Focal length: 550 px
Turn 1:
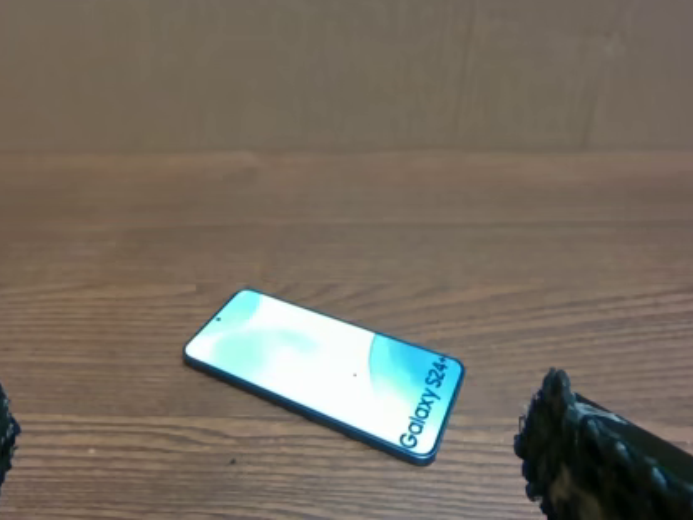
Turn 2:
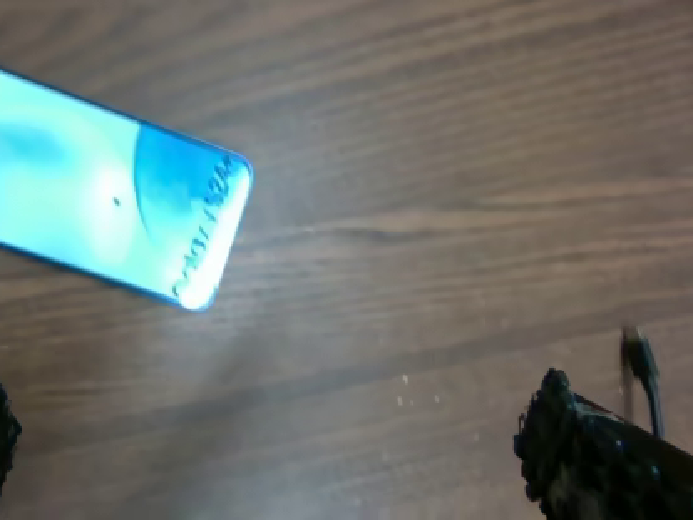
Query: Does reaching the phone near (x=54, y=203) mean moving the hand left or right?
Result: left
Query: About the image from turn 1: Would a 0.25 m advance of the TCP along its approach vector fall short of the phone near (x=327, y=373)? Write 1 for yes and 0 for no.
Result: 0
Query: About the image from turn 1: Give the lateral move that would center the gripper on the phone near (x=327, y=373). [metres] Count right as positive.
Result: 0.029
